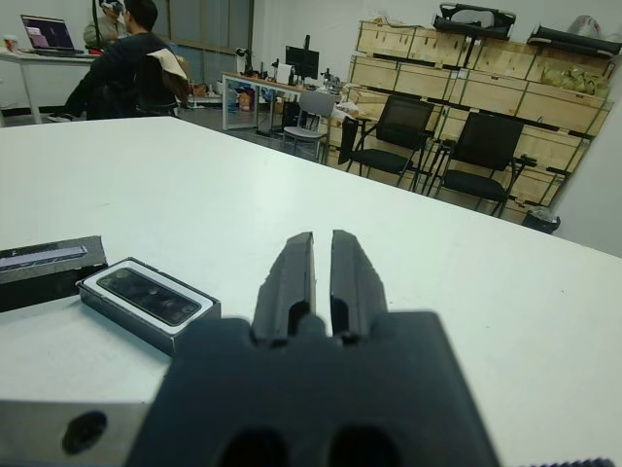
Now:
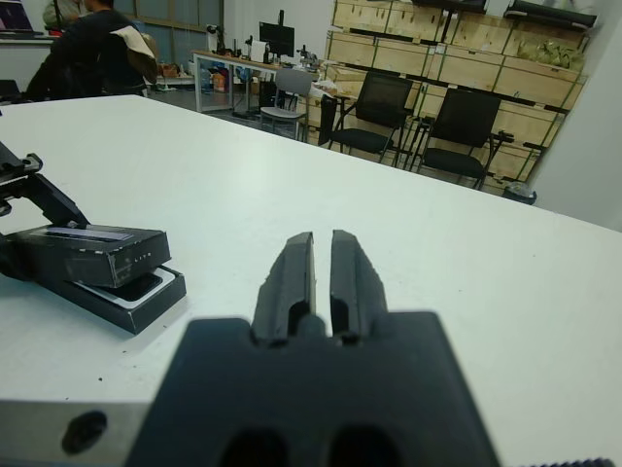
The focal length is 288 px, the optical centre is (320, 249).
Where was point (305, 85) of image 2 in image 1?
[327, 106]
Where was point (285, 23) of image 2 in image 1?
[310, 48]
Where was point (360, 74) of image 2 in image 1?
[381, 97]
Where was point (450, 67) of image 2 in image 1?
[472, 92]
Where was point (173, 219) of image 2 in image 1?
[203, 241]
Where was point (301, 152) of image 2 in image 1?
[325, 176]
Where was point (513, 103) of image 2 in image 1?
[536, 128]
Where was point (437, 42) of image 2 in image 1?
[460, 67]
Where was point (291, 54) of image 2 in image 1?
[314, 77]
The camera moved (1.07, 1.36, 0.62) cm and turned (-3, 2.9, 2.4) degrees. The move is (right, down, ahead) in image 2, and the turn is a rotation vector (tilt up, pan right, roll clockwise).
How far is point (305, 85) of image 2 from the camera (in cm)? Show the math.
Match in image 1: (327, 106)
Lens distortion: small
With the camera's turn undone = (327, 106) rotated by (3, -2.9, -2.4) degrees = (306, 87)
Parallax in y = 87 - 85 = 2 px, too small to triangulate
Estimated depth ≈ 249.3 cm
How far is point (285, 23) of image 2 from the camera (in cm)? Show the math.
Match in image 1: (310, 48)
Lens distortion: small
With the camera's turn undone = (310, 48) rotated by (3, -2.9, -2.4) degrees = (286, 25)
Parallax in y = 25 - 23 = 2 px, too small to triangulate
Estimated depth ≈ 369.0 cm
